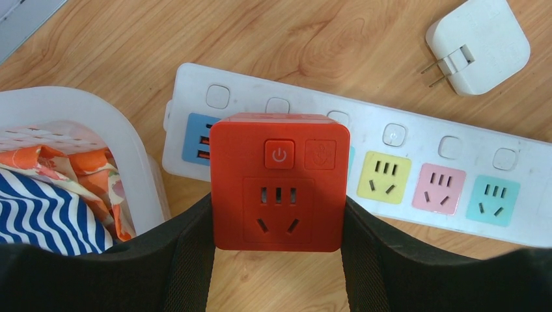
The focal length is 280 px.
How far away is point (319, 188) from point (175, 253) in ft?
0.208

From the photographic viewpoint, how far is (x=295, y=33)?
21.5cm

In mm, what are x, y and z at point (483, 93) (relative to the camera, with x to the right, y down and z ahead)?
(163, -52, 224)

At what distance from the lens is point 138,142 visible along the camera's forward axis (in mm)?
121

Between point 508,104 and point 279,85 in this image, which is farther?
point 508,104

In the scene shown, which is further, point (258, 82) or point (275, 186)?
point (258, 82)

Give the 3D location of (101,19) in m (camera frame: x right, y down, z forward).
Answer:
(-0.136, -0.105, 0.210)

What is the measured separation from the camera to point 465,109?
0.225 m

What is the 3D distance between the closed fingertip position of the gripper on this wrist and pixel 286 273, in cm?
12.1

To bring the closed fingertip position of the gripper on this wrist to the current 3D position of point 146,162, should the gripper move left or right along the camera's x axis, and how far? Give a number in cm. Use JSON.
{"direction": "left", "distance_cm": 5.8}

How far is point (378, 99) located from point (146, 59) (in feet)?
0.603

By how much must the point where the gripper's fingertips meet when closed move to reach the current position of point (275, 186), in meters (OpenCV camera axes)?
(-0.002, -0.007, -0.030)

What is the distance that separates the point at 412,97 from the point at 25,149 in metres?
0.259

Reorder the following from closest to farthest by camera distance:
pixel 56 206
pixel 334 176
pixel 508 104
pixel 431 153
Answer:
pixel 334 176, pixel 56 206, pixel 431 153, pixel 508 104

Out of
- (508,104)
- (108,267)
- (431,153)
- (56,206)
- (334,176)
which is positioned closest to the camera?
(108,267)

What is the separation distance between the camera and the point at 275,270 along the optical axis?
0.787 ft

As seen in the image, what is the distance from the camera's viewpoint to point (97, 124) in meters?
0.119

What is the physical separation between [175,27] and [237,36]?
4.8cm

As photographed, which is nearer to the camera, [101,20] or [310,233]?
[310,233]

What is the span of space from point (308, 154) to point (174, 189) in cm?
15.1

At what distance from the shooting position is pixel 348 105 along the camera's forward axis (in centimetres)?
19.5

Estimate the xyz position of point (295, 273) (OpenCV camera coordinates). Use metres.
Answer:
(0.013, 0.099, 0.241)

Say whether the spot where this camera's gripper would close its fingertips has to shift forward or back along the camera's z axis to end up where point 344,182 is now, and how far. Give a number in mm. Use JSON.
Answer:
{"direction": "back", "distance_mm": 31}

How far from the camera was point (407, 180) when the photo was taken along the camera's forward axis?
0.660ft

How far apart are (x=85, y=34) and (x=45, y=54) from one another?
35 mm

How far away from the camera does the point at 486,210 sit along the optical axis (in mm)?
205

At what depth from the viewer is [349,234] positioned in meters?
0.109
